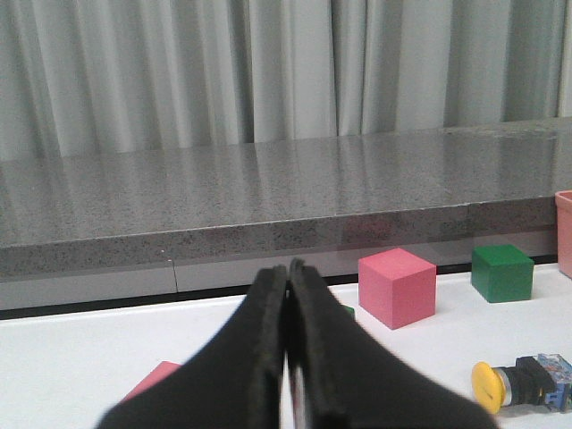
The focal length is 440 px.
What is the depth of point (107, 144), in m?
1.143
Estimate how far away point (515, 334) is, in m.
0.448
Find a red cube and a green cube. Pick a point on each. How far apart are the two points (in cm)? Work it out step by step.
Red cube: pixel (398, 281), depth ≈ 45.4 cm
Green cube: pixel (501, 274), depth ≈ 49.3 cm
Gap in the image plane ≈ 12.5 cm
Depth gap = 49.3 - 45.4 = 3.9 cm
Distance = √(gap in the image plane² + depth gap²) = √(12.5² + 3.9²) = 13.1 cm
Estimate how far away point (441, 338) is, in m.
0.450
